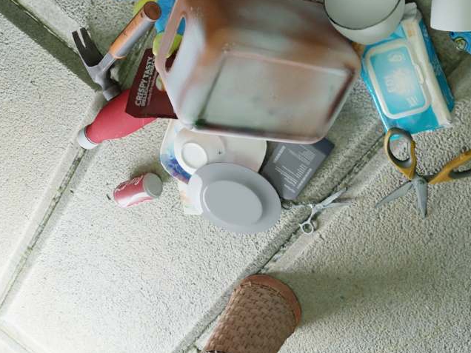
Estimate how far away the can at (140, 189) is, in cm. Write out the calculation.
Edge pixels: (112, 197), (162, 182)
Actual size across the view: about 10.6 cm
Size in pixels = sqrt((162 - 112)^2 + (197 - 182)^2) = 52 px
Focal length: about 680 px
Depth = focal length * actual size / size in pixels = 680 * 10.6 / 52 = 138.6 cm
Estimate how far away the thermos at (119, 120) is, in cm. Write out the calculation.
Edge pixels: (77, 140), (155, 118)
Actual size across the view: about 15.2 cm
Size in pixels = sqrt((155 - 77)^2 + (140 - 118)^2) = 81 px
Depth = focal length * actual size / size in pixels = 680 * 15.2 / 81 = 127.6 cm
